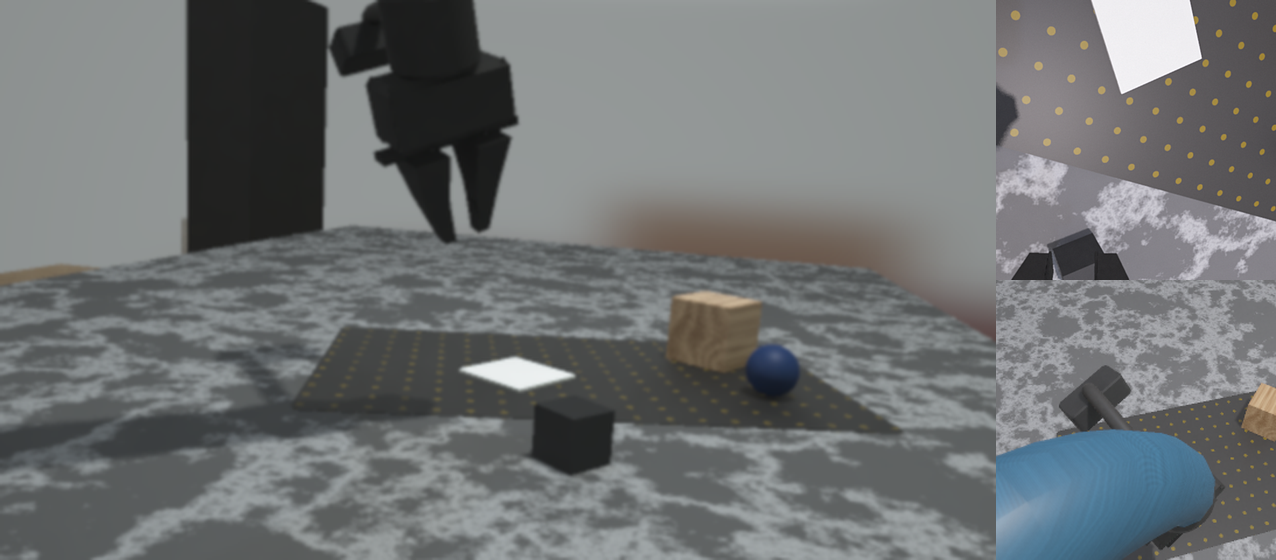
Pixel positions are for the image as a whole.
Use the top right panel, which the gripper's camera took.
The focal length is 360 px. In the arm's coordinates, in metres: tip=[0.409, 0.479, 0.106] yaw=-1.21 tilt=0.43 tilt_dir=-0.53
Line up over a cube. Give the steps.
Cube: pixel (1077, 257)
Where the gripper would land: (1026, 151)
Error right in the picture ≈ 0.029 m
Error up in the picture ≈ -0.076 m
Picture right, in the arm's axes = (cos(yaw), sin(yaw)) = (cos(-1.21), sin(-1.21)) = (0.353, -0.936)
Picture up, in the arm's axes = (-sin(yaw), cos(yaw)) = (0.936, 0.353)
Move = error right × picture right + error up × picture up = 0.029 × (0.353, -0.936) + (-0.076) × (0.936, 0.353) = (-0.061, -0.054) m
New position = tip + move = (0.409, 0.479) + (-0.061, -0.054) = (0.348, 0.425) m
Length of the move = √((-0.061)² + (-0.054)²) = 0.081 m
Lined up already (within 0.02 m)? 0.081 ≥ 0.02, so no
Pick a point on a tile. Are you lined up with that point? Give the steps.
Tile: pixel (1146, 38)
Where the gripper would land: (1026, 151)
Error right in the picture ≈ 0.084 m
Error up in the picture ≈ 0.072 m
Picture right, in the arm's axes = (cos(yaw), sin(yaw)) = (cos(-1.21), sin(-1.21)) = (0.353, -0.936)
Picture up, in the arm's axes = (-sin(yaw), cos(yaw)) = (0.936, 0.353)
Move = error right × picture right + error up × picture up = 0.084 × (0.353, -0.936) + 0.072 × (0.936, 0.353) = (0.097, -0.053) m
New position = tip + move = (0.409, 0.479) + (0.097, -0.053) = (0.506, 0.426) m
Length of the move = √(0.097² + (-0.053)²) = 0.111 m
Lined up (within 0.02 m)? 0.111 ≥ 0.02, so no
